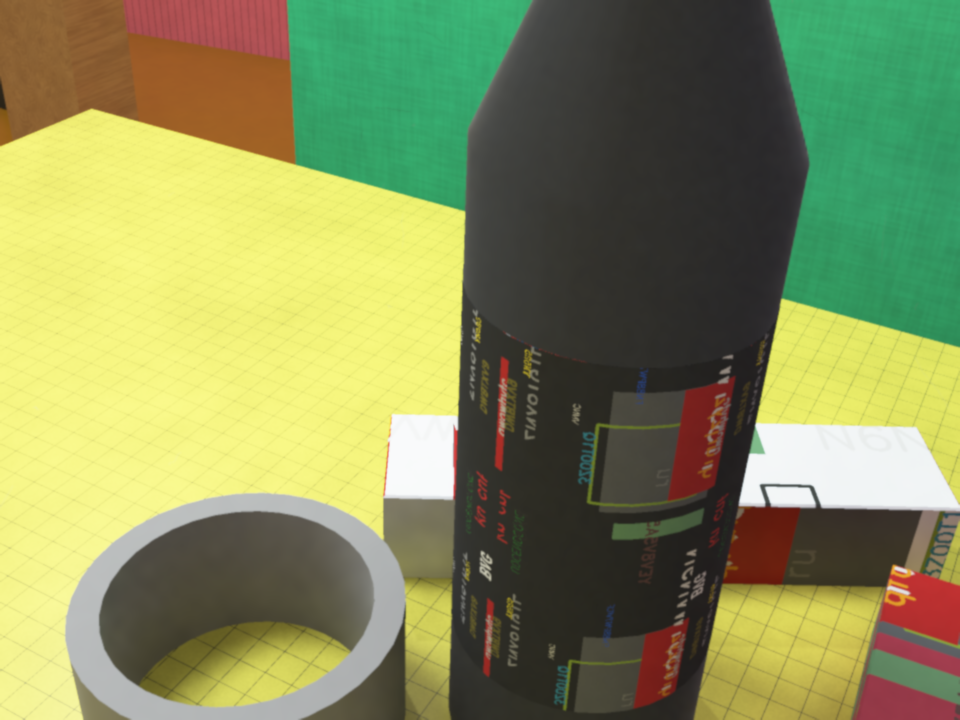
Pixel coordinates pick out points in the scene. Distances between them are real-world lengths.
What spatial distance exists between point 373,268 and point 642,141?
37.5 centimetres

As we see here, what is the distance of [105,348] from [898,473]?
0.338 metres

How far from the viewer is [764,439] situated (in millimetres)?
416

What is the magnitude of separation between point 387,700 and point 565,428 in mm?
111

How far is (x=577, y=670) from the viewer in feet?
0.975

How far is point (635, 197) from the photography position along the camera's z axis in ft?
0.741

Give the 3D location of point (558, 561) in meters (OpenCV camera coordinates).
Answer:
(0.019, 0.049, 0.279)

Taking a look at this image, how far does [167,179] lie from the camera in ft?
2.195

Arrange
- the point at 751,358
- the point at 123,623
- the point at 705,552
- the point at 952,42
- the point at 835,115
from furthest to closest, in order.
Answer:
the point at 835,115 → the point at 952,42 → the point at 123,623 → the point at 705,552 → the point at 751,358

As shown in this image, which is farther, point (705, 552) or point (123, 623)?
point (123, 623)

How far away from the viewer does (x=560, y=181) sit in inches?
9.04

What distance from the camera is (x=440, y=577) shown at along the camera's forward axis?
402mm

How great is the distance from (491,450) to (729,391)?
0.058 m

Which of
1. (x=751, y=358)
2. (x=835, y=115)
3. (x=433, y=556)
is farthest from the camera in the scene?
(x=835, y=115)

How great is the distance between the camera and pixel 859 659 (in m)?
0.378

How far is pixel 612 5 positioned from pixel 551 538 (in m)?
0.124

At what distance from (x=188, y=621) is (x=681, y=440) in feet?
0.623

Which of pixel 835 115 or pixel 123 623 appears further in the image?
pixel 835 115

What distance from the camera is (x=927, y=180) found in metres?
0.745

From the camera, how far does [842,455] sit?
0.409 meters

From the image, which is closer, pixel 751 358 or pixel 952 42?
pixel 751 358

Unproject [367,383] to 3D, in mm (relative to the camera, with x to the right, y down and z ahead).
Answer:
(-49, 10, 502)

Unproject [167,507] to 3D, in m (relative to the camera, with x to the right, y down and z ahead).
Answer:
(-0.116, 0.055, 0.429)
